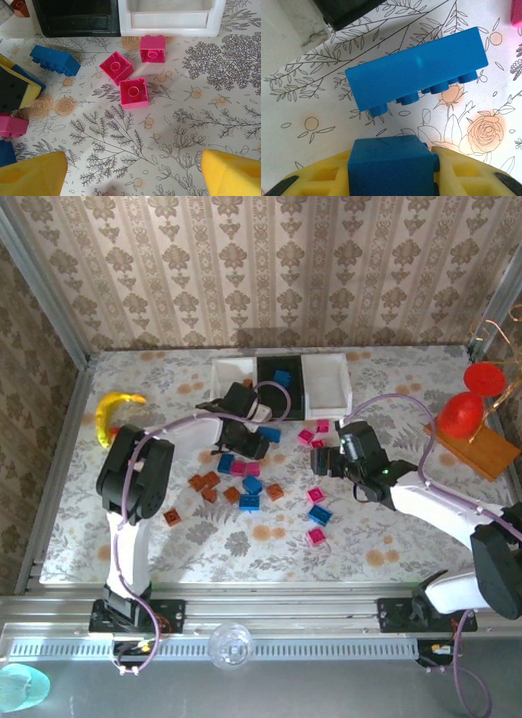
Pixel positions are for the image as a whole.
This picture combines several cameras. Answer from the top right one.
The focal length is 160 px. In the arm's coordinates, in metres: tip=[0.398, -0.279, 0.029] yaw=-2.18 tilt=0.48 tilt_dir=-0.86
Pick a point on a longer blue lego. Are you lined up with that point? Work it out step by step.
Longer blue lego: pixel (418, 71)
Spot straight below the gripper: (395, 156)
Gap right in the picture ≈ 0.008 m
Gap up in the picture ≈ 0.046 m
Picture right, in the arm's axes = (cos(yaw), sin(yaw)) = (cos(-2.18), sin(-2.18)) = (-0.572, -0.820)
Picture up, in the arm's axes = (-sin(yaw), cos(yaw)) = (0.820, -0.572)
Move = gap right * picture right + gap up * picture up = 0.008 * (-0.572, -0.820) + 0.046 * (0.820, -0.572) = (0.033, -0.033) m
Target = tip + move = (0.398, -0.279) + (0.033, -0.033) = (0.431, -0.312) m
Distance to move = sqrt(0.033^2 + (-0.033)^2) = 0.047 m
Lined up (within 0.02 m)? 0.047 >= 0.02, so no
